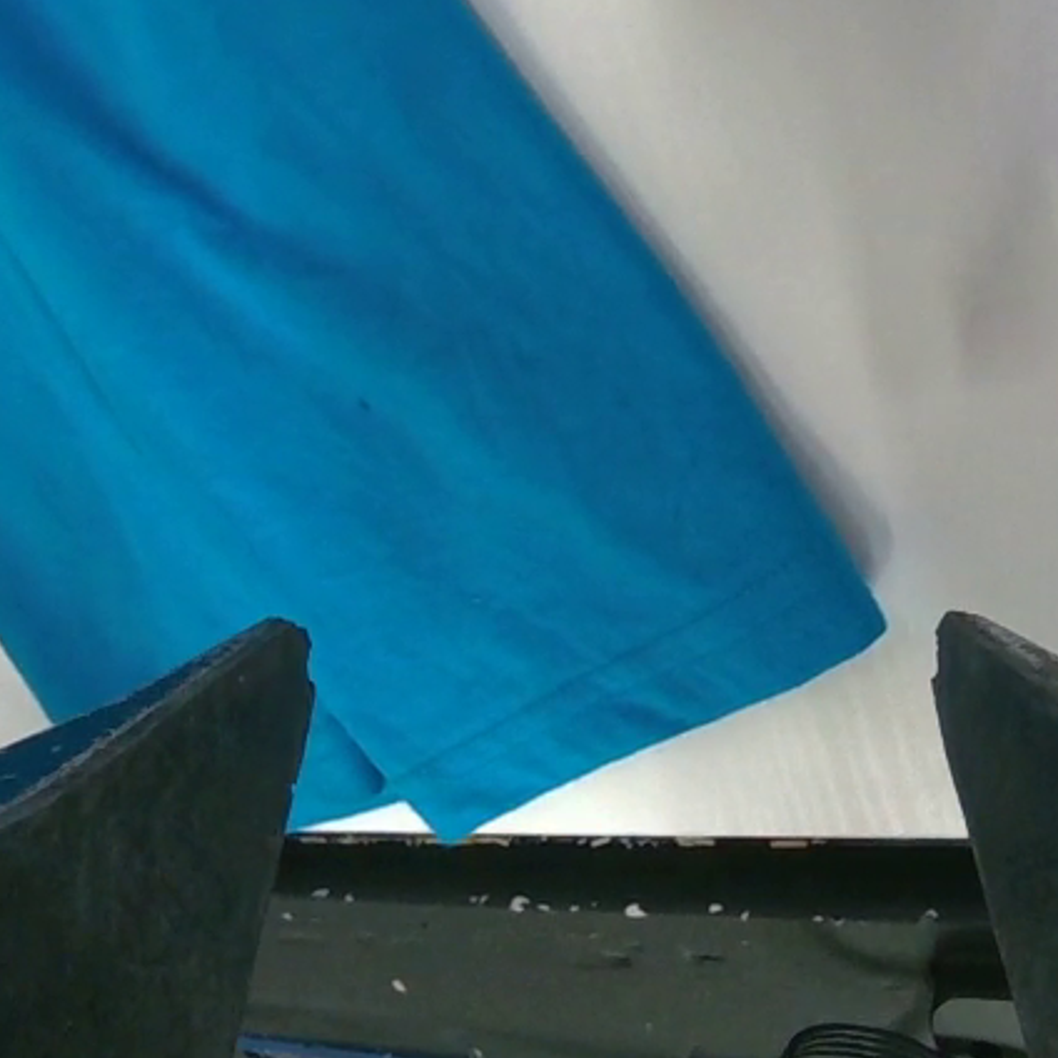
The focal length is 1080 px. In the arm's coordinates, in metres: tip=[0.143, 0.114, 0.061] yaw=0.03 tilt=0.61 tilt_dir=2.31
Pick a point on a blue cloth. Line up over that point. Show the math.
Blue cloth: at (150, 208)
Where the gripper would land: (741, 505)
Error right in the image: about -0.123 m
Error up in the image: about 0.046 m
Image right, in the arm's axes = (cos(yaw), sin(yaw)) = (cos(0.03), sin(0.03)) = (1.000, 0.030)
Image up, in the arm's axes = (-sin(yaw), cos(yaw)) = (-0.030, 1.000)
Move = error right * image right + error up * image up = -0.123 * (1.000, 0.030) + 0.046 * (-0.030, 1.000) = (-0.124, 0.042) m
Target = tip + move = (0.143, 0.114) + (-0.124, 0.042) = (0.019, 0.156) m
Length of the move = sqrt((-0.124)^2 + 0.042^2) = 0.131 m
Lined up before the move (within 0.02 m)? 0.131 >= 0.02, so no
